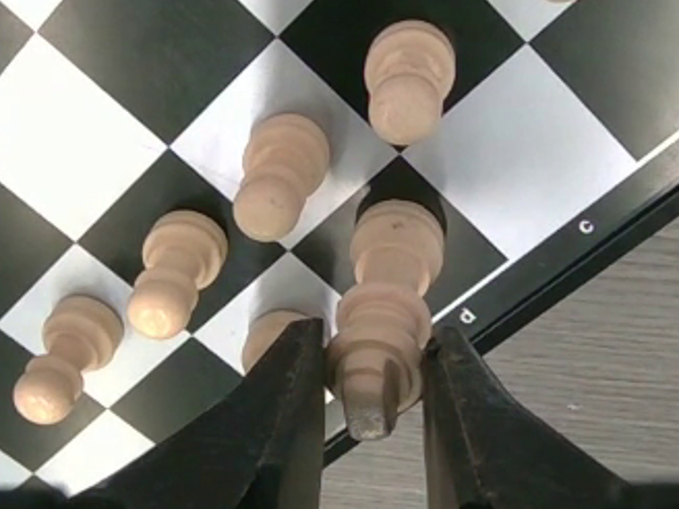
(1) Please compare the point at (562,284) and the point at (415,87) and say which is nearer to the camera.
Solution: point at (415,87)
(2) Does the point at (290,338) appear closer to the camera than the point at (342,116) in this picture?
Solution: Yes.
(3) Find the distance between the point at (533,224) and the point at (562,284). Answer in metres.
Solution: 0.016
(4) For the log: distance between the point at (342,116) and the point at (25,270)? Answer in metres.
Solution: 0.078
(5) The point at (533,224) is how far from the camera? Answer in metres.
Solution: 0.173
